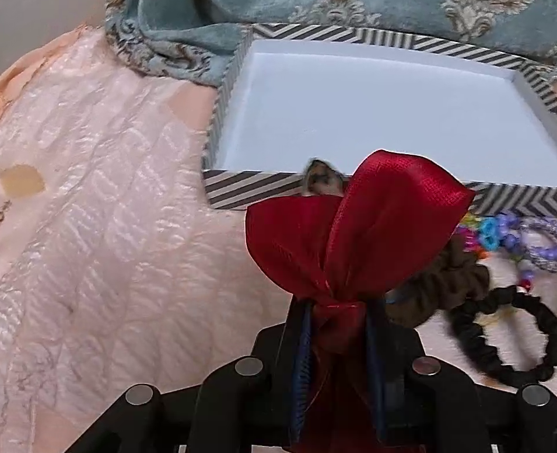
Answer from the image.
<question>What is the distance between the camera and the brown scrunchie at (x=456, y=285)? (in centimeters) Tell me briefly.</question>
<answer>About 16 cm from the camera.</answer>
<question>Which of the striped box at (x=245, y=190) and the red satin bow at (x=356, y=233) is the camera farther from? Tell me briefly.</question>
<answer>It would be the striped box.</answer>
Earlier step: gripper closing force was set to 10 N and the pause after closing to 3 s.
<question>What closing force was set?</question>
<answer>The closing force was set to 10 N.</answer>
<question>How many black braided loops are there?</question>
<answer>Just one.</answer>
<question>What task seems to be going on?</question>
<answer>Hair accessories seem to be getting picked up and tidied into a box.</answer>
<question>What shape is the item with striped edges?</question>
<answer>Rectangular</answer>
